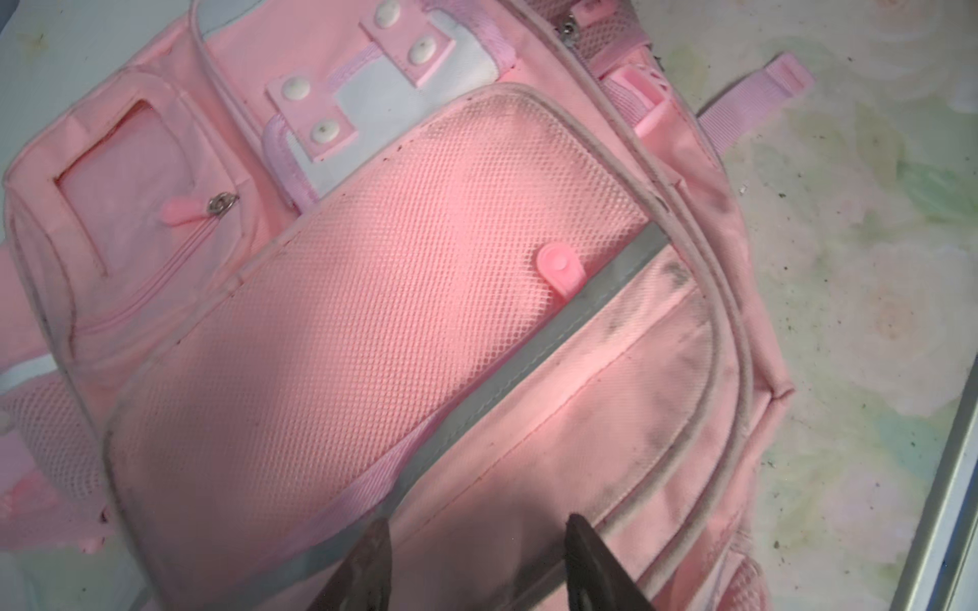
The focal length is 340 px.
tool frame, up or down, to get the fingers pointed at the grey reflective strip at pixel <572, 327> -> Shift up.
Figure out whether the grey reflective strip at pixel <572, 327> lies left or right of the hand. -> Going by the photo, right.
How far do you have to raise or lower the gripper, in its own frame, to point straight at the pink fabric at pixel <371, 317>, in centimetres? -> It's 3.5 centimetres up.
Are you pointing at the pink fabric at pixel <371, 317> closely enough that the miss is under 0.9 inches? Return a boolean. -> False
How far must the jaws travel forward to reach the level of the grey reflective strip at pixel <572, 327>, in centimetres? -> Something like 3.5 centimetres.
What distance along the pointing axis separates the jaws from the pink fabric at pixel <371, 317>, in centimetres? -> Roughly 5.3 centimetres.
